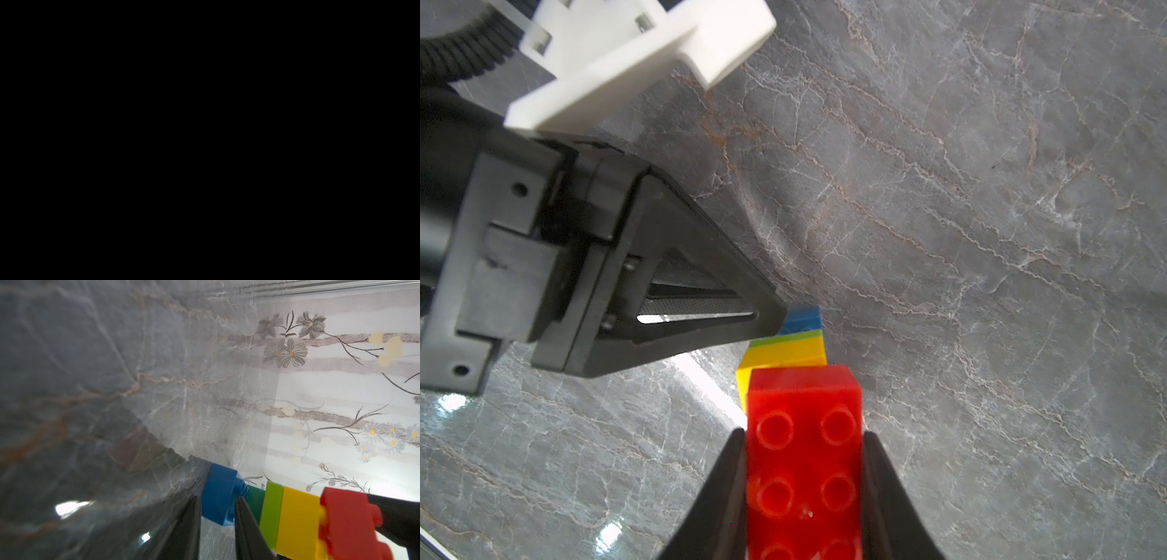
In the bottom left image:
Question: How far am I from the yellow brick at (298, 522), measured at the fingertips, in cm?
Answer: Distance is 4.6 cm.

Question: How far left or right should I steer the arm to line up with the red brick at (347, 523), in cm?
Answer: About 6.9 cm to the right, I think.

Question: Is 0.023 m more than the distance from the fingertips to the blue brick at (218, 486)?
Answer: yes

